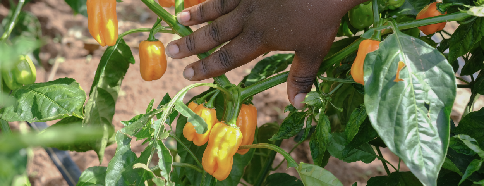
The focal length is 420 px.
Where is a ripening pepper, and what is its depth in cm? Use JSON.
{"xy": [221, 150], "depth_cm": 36.8}
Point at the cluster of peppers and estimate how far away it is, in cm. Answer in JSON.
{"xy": [222, 136], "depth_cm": 36.9}
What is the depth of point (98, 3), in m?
0.416
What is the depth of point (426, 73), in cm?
29.8
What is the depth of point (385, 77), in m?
0.298
